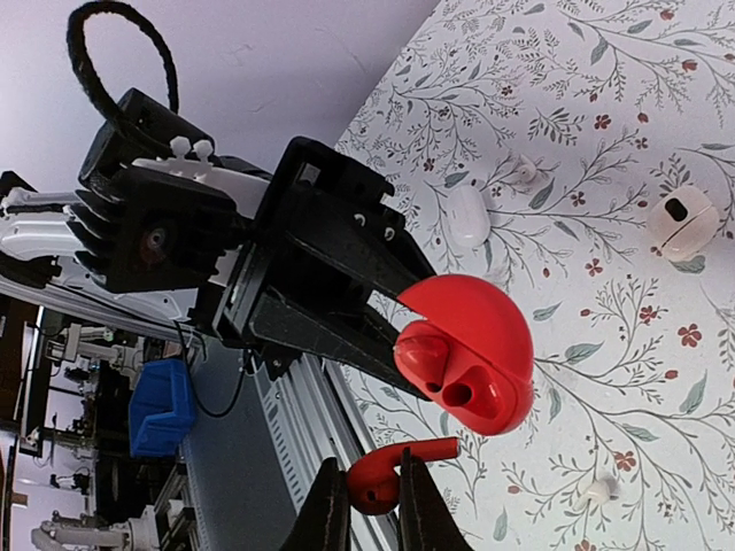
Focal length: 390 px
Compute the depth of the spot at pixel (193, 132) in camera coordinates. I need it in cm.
about 18.7 cm
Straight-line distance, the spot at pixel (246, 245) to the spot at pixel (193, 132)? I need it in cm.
about 7.8 cm
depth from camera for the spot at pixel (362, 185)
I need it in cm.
about 17.8 cm
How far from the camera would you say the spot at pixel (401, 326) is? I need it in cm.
about 40.5 cm
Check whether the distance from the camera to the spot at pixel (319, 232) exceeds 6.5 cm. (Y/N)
Y
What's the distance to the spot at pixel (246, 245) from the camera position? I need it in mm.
about 166 mm
